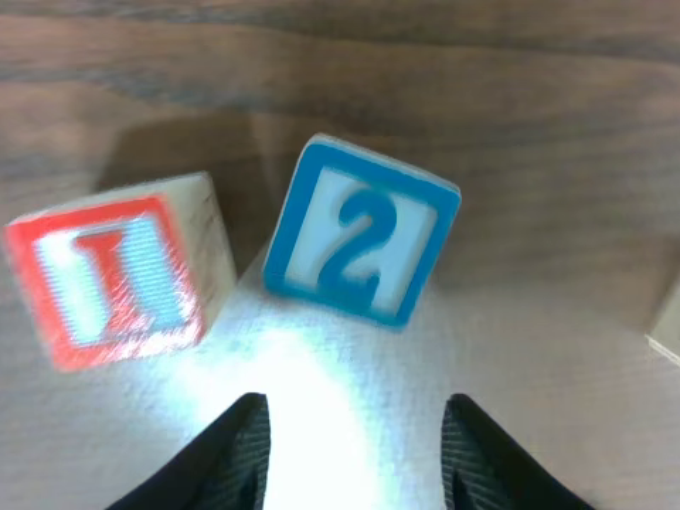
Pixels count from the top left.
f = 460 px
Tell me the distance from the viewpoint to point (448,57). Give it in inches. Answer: That's 4.1 inches.
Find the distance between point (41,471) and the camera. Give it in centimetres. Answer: It's 13.2 centimetres away.
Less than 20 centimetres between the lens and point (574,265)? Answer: Yep.
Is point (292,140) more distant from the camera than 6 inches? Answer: Nope.
